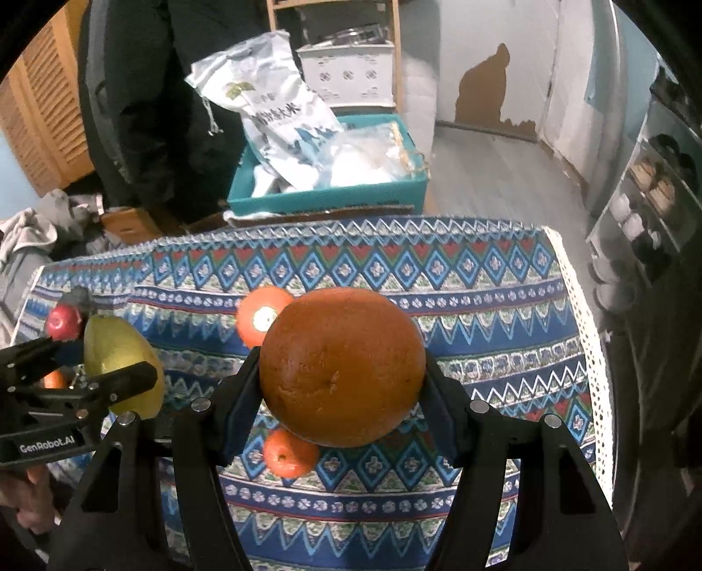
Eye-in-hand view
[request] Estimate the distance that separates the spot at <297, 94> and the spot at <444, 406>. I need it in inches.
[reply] 23.4 inches
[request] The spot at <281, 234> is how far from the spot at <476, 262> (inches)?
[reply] 9.4 inches
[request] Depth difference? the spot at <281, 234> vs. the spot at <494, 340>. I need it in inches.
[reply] 3.1 inches
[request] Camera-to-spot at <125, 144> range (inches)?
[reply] 14.9 inches
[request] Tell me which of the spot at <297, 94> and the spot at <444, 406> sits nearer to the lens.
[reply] the spot at <444, 406>
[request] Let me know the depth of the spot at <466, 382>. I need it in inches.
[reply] 9.1 inches
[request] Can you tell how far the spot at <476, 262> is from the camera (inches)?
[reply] 11.3 inches
